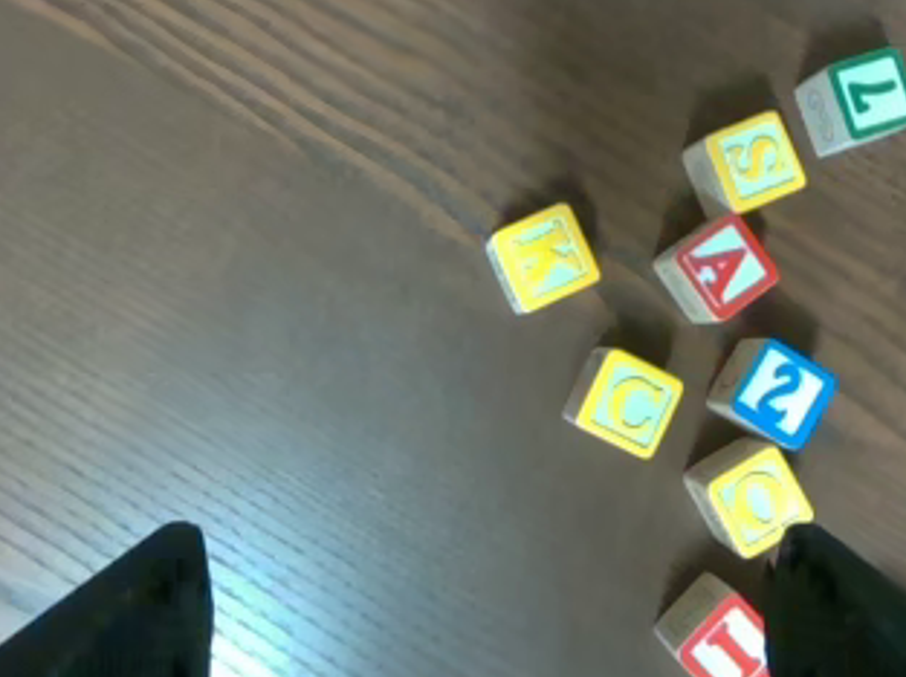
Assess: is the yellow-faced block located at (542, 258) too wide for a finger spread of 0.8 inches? Yes.
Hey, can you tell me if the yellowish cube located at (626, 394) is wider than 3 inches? No.
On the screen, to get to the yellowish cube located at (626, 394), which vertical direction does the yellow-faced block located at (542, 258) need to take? Down.
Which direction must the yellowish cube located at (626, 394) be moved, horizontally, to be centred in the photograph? Left.
